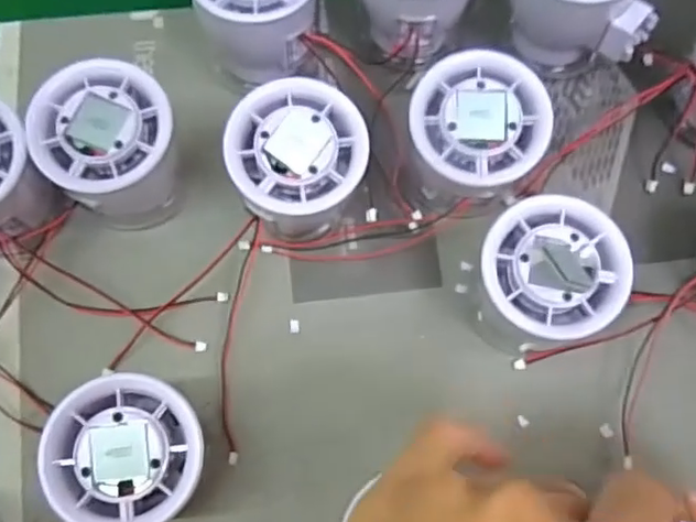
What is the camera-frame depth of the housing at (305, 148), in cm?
29.0
